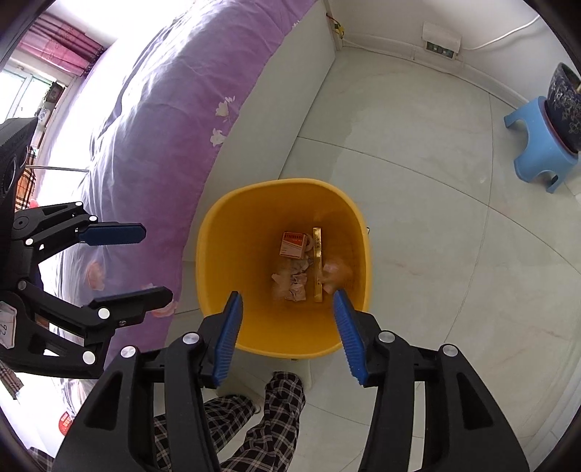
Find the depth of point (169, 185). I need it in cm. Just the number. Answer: 27.2
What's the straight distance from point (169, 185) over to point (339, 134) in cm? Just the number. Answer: 54.4
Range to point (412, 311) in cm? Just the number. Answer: 51.7
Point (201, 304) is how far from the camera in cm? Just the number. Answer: 27.5
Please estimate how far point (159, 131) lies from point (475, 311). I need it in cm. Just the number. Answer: 81.9
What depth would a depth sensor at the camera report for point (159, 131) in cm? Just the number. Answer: 23.6
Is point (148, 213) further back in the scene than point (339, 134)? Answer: Nope
